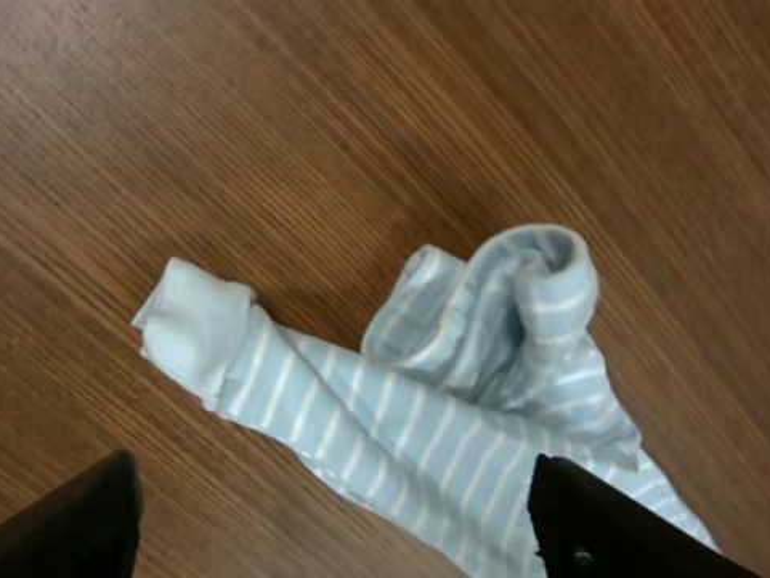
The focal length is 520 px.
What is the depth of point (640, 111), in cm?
19.7
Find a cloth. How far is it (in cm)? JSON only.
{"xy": [419, 419], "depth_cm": 17.9}
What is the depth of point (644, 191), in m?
0.202
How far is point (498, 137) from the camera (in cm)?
18.9
